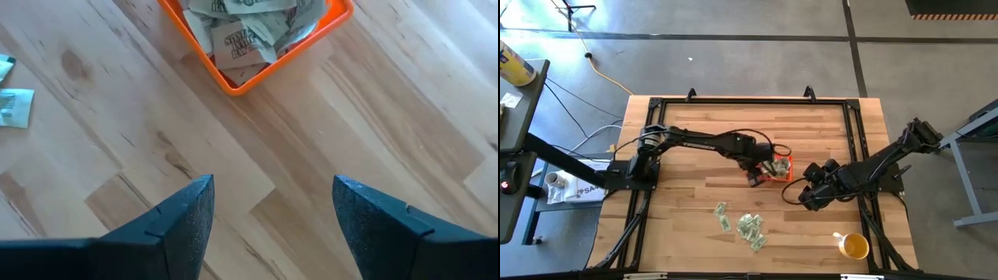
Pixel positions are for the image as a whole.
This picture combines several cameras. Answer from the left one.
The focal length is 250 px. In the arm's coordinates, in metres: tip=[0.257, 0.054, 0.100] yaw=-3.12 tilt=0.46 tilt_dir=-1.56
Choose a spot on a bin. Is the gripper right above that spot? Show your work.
Bin: pixel (250, 48)
Going straight down, the gripper lands at: (264, 175)
Gap right in the image ≈ -0.012 m
Gap up in the image ≈ 0.099 m
Image right, in the arm's axes = (cos(yaw), sin(yaw)) = (cos(-3.12), sin(-3.12)) = (-1.000, -0.022)
Image up, in the arm's axes = (-sin(yaw), cos(yaw)) = (0.022, -1.000)
Move = gap right · image right + gap up · image up = -0.012 · (-1.000, -0.022) + 0.099 · (0.022, -1.000) = (0.014, -0.099) m
New position = tip + move = (0.257, 0.054) + (0.014, -0.099) = (0.271, -0.045) m
Length of the move = √(0.014² + (-0.099)²) = 0.100 m
Lined up (within 0.02 m)? 0.100 ≥ 0.02, so no
